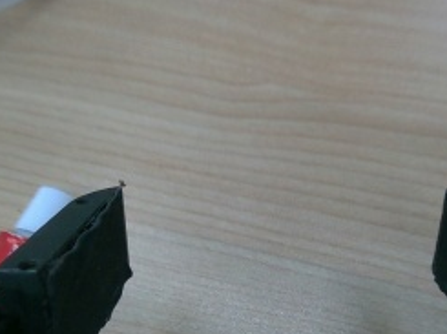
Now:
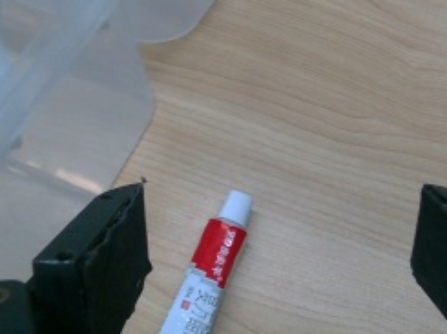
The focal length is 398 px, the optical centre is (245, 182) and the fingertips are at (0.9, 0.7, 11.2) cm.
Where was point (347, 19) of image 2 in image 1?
out of view
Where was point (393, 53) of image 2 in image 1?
[291, 11]
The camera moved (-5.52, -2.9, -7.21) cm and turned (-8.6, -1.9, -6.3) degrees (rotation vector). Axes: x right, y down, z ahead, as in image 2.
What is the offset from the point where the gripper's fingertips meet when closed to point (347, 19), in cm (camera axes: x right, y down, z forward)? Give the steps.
Same point in image 1: out of view, so can't triangulate
Depth by eye ≈ 26.9 cm
Right of the camera = (x − centre x) × depth / focal length = (347 − 245) × 26.9 / 398 = 6.9 cm
Down from the camera = (y − centre y) × depth / focal length = (19 − 182) × 26.9 / 398 = -11.0 cm
Offset = (right, down, depth) − fingertips = (6.9, -11.0, 26.9) − (0.9, 0.7, 11.2) = (6.0, -11.7, 15.7) cm
Between the fingers? no
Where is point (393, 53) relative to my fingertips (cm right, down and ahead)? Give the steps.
Same point in image 1: (291, 11)
Lens distortion: small
Without the rotation = (291, 11) rotated by (8.6, 1.9, 6.3) degrees = (332, -59)
Shift in y = -59 − 53 = -112 px
Pixels from centre = -59 − 182 = -241 px
Depth = (focal length × move down − pixels from centre × move ahead) / shift = (398 × (-2.9) − (-241) × (-7.21)) / (-112) = (-1154.2 − 1737.61) / (-112) = -2891.81 / (-112) = 25.8 cm
Right of the camera = (x − centre x) × depth / focal length = (393 − 245) × 25.8 / 398 = 9.6 cm
Down from the camera = (y − centre y) × depth / focal length = (53 − 182) × 25.8 / 398 = -8.4 cm
Offset = (right, down, depth) − fingertips = (9.6, -8.4, 25.8) − (0.9, 0.7, 11.2) = (8.7, -9.1, 14.6) cm
Between the fingers? no
